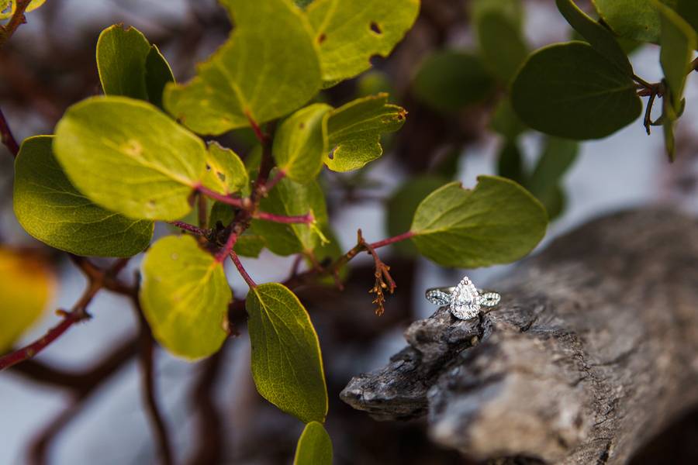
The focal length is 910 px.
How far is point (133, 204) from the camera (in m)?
0.20
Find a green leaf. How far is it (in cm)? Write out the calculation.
Location: (129, 157)
Opposite edges: (58, 123), (193, 188)
Apparent span = √((193 − 58)² + (188 − 123)²) = 150 px
Physical span ≈ 3.3 cm
Depth = focal length × physical span ÷ apparent span = 910 × 3.3 ÷ 150 = 20.0 cm
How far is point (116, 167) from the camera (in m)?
0.20
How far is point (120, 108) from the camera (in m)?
0.20
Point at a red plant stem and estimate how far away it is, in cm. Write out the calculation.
Location: (285, 218)
Opposite edges: (254, 215), (314, 219)
Apparent span = √((314 − 254)² + (219 − 215)²) = 60 px
Physical span ≈ 1.5 cm
Depth = focal length × physical span ÷ apparent span = 910 × 1.5 ÷ 60 = 22.8 cm
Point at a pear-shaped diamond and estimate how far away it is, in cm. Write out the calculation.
Location: (465, 300)
Opposite edges: (464, 318), (466, 276)
Apparent span = √((466 − 464)² + (318 − 276)²) = 42 px
Physical span ≈ 1.1 cm
Depth = focal length × physical span ÷ apparent span = 910 × 1.1 ÷ 42 = 23.8 cm
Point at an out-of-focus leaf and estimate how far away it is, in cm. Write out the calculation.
Location: (575, 93)
Opposite edges: (514, 82), (641, 105)
Apparent span = √((641 − 514)² + (105 − 82)²) = 129 px
Physical span ≈ 3.6 cm
Depth = focal length × physical span ÷ apparent span = 910 × 3.6 ÷ 129 = 25.4 cm
